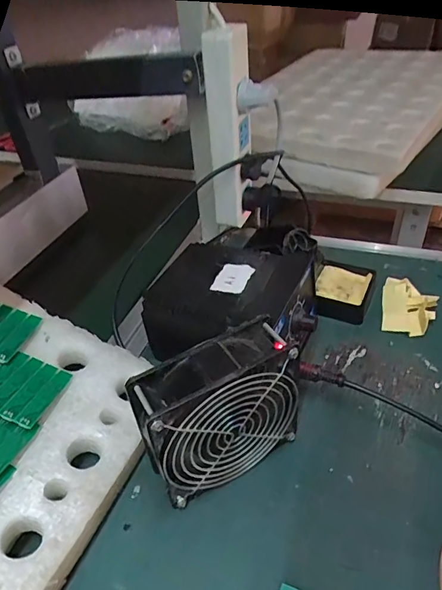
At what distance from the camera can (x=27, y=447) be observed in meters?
0.341

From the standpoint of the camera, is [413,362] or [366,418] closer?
[366,418]

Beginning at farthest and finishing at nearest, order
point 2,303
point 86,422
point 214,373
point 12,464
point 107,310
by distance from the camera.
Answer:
1. point 107,310
2. point 2,303
3. point 86,422
4. point 12,464
5. point 214,373

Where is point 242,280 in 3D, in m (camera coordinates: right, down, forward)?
(0.020, -0.013, 0.414)

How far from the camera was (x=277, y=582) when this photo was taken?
305 millimetres

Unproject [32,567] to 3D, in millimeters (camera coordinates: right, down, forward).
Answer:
(-121, 174, 286)

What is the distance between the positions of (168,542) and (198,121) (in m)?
0.422

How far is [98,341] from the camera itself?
426mm

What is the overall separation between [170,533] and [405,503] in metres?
0.181

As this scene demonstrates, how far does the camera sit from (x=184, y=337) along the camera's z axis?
431 millimetres

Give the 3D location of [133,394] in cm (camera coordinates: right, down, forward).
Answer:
(-5.9, 6.7, 30.1)

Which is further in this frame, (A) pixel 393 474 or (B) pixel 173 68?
(B) pixel 173 68

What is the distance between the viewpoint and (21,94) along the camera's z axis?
0.543m

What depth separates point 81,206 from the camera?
0.689 meters

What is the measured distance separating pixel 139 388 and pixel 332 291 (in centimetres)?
27.6

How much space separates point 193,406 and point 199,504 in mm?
108

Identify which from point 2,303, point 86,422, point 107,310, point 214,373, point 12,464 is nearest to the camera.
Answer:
point 214,373

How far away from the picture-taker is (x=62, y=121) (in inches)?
40.01

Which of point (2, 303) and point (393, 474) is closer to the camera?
point (393, 474)

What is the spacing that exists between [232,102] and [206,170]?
92 mm

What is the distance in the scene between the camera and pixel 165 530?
1.103ft

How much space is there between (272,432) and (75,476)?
155 mm

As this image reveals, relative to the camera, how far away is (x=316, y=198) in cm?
75.6
